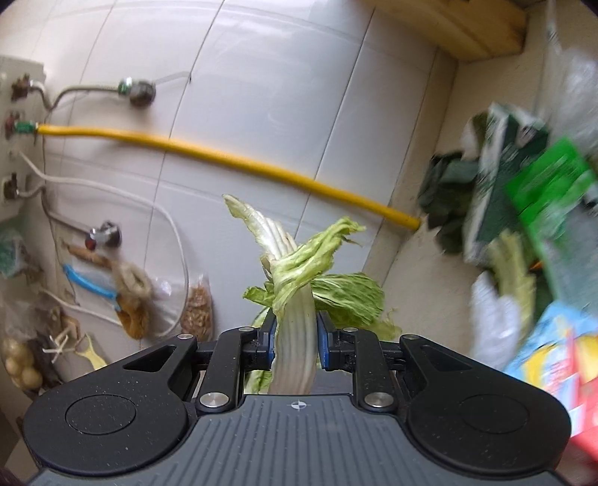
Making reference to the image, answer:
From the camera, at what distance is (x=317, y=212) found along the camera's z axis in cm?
44.8

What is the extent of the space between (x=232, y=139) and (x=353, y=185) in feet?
0.674

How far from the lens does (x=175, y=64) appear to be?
0.348 metres

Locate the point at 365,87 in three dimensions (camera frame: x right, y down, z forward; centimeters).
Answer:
(10.2, -26.8, 38.2)

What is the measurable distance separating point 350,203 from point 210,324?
32.3cm

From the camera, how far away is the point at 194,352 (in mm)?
82

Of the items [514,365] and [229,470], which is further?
[514,365]

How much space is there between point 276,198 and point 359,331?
0.370m

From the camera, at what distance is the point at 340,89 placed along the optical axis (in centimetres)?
38.3

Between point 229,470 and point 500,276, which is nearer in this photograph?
point 229,470

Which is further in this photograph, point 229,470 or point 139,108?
point 139,108

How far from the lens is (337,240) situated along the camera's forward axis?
0.124 metres

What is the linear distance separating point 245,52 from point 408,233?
0.398 metres

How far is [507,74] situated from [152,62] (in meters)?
0.544

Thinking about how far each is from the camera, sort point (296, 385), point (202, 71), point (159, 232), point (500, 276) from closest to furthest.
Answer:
1. point (296, 385)
2. point (500, 276)
3. point (202, 71)
4. point (159, 232)

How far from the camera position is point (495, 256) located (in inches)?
7.35

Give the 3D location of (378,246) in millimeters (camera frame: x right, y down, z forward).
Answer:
(126, -14, 448)

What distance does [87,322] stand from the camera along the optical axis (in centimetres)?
49.3

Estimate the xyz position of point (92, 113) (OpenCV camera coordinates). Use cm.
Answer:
(-38.5, -26.0, 35.7)

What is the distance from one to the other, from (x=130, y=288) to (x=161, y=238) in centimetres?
10.6

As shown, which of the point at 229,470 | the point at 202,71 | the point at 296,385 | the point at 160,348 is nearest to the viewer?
the point at 229,470

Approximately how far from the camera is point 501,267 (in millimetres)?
185

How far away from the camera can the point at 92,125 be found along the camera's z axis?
0.364 m
